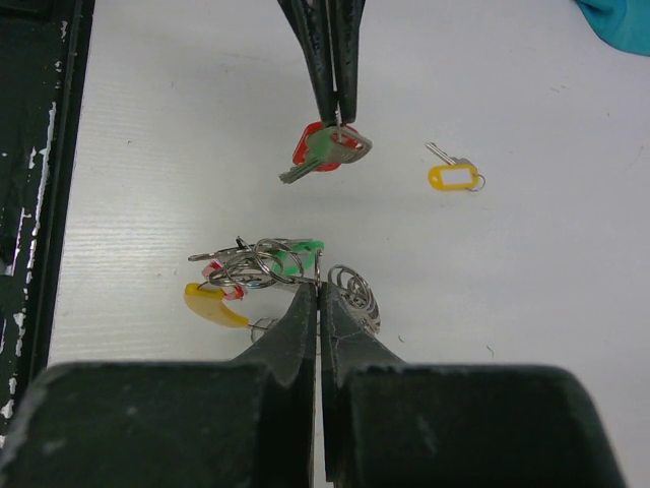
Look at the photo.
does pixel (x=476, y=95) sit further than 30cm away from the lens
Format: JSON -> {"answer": true}
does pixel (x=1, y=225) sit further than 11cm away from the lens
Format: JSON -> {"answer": true}
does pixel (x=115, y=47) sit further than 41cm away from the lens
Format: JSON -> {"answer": false}
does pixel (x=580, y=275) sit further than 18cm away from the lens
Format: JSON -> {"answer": true}
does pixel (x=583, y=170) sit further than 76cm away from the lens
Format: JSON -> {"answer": false}
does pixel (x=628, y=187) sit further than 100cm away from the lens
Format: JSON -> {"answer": false}
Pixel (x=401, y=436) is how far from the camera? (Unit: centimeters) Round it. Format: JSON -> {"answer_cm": 3}
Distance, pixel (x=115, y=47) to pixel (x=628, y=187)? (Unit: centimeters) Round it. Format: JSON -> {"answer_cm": 50}
